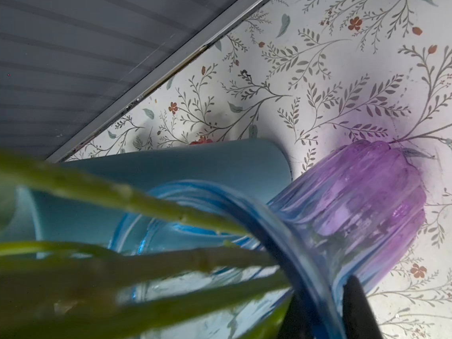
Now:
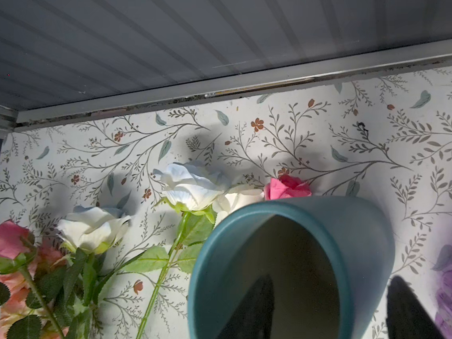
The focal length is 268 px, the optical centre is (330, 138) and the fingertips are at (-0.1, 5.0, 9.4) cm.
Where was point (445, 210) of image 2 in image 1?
[324, 120]
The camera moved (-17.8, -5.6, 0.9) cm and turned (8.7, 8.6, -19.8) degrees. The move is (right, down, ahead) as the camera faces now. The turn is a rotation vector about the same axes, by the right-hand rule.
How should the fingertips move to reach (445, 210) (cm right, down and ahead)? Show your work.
Same point in image 1: (324, 120)
Lens distortion: small
With the camera's turn undone = (324, 120) rotated by (-8.7, -8.6, 19.8) degrees = (284, 152)
Disparity in x = 284 - 445 = -161 px
Pixels from centre = 284 - 330 = -46 px
Depth = (focal length × move right - pixels from centre × move ahead) / disparity = (268 × (-17.8) - (-46) × 0.9) / (-161) = (-4770.4 - (-41.4)) / (-161) = -4729 / (-161) = 29.4 cm
Right of the camera ≈ 12.7 cm
Down from the camera ≈ 7.4 cm
Offset = (right, down, depth) - fingertips = (12.7, 7.4, 29.4) - (-0.1, 5.0, 9.4) = (12.8, 2.4, 20.0) cm
Would closing now pinch that exact spot? no
